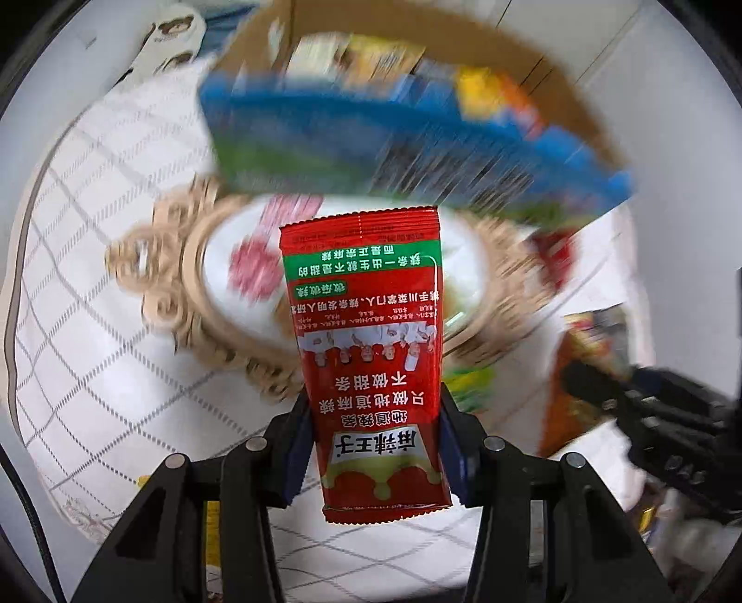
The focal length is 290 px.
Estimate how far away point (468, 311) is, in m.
0.215
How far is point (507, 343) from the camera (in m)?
0.218
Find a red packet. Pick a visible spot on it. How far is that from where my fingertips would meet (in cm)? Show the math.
Where the fingertips would meet: at (370, 388), depth ≈ 13.1 cm
Red packet: at (364, 277), depth ≈ 8.6 cm
Ahead = object depth − fingertip depth = 8.6 − 13.1 = -4.5 cm
Right of the fingertips ≈ -0.2 cm
Down from the fingertips ≈ -4.6 cm
Total distance = √(ahead² + right² + down²) = √((-4.5)² + (-0.2)² + (-4.6)²) = 6.4 cm
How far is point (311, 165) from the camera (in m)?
0.162
